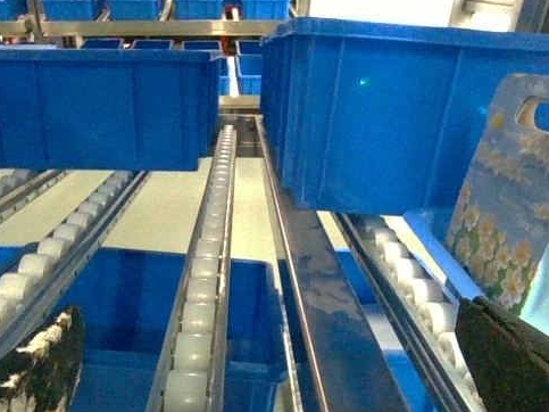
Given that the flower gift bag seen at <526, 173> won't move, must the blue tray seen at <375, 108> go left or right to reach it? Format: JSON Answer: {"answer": "right"}
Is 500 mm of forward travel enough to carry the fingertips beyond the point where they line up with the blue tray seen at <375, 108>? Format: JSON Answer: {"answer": true}
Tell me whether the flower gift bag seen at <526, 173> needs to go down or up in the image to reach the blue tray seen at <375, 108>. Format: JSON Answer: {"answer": "up"}
